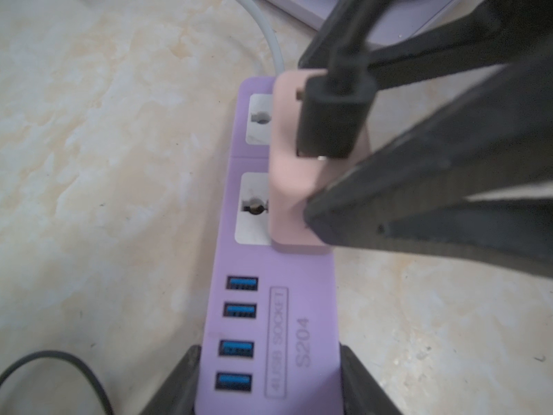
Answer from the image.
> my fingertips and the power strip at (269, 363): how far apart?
0.025 meters.
